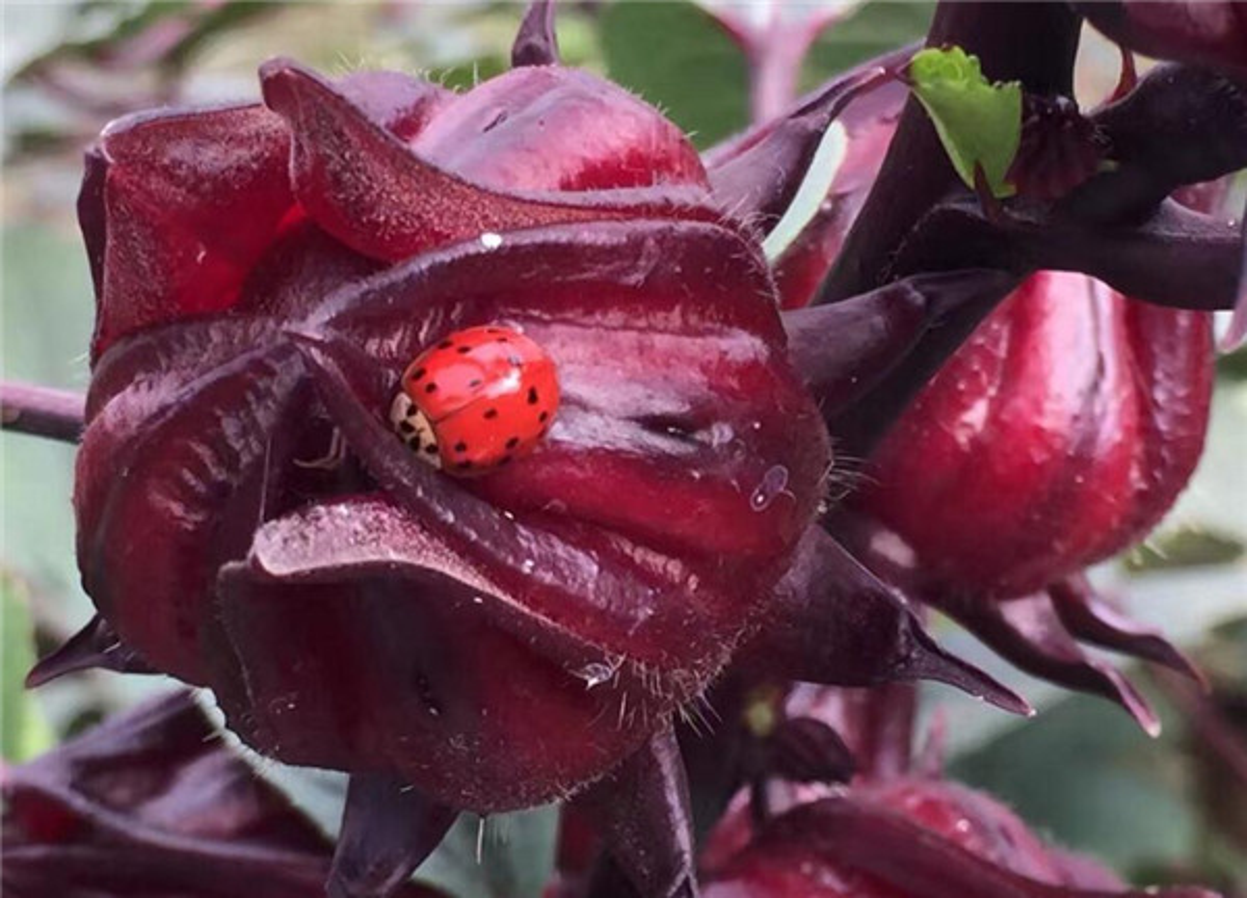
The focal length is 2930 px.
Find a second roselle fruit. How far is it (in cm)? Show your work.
Position in the image: (1046, 439)
Edge pixels: (913, 547), (1204, 314)
Apparent size = √((1204 - 913)² + (547 - 314)²) = 373 px
Actual size ≈ 2.0 cm
Depth = focal length · actual size / apparent size = 2930 · 2.0 / 373 = 15.7 cm
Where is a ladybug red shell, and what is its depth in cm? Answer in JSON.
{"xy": [476, 400], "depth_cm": 11.3}
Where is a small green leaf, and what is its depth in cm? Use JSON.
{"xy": [969, 113], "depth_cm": 12.6}
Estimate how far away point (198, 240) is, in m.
0.12
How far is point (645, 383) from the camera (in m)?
0.12
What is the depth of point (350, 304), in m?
0.12
